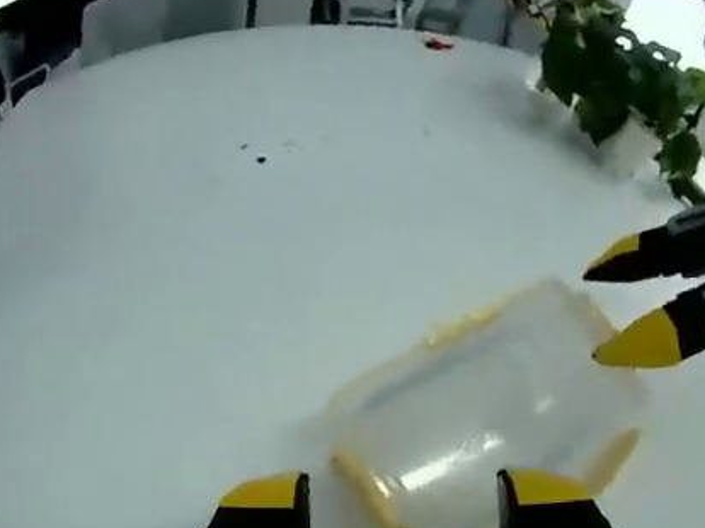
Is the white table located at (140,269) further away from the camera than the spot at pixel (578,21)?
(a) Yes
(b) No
(b)
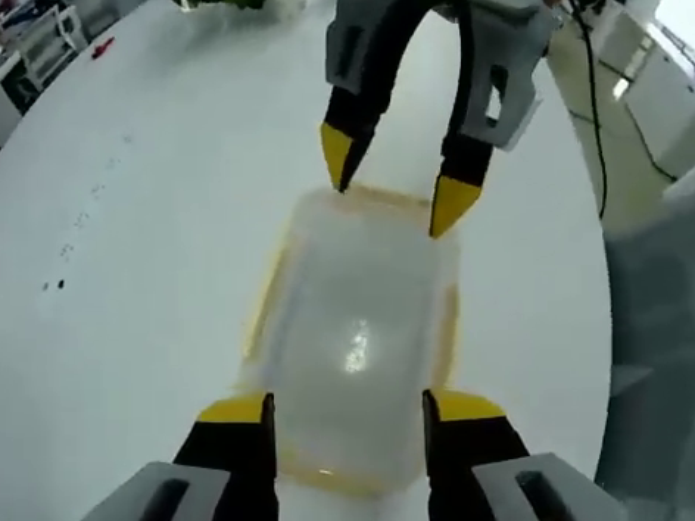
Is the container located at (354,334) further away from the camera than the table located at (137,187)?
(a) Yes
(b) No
(b)
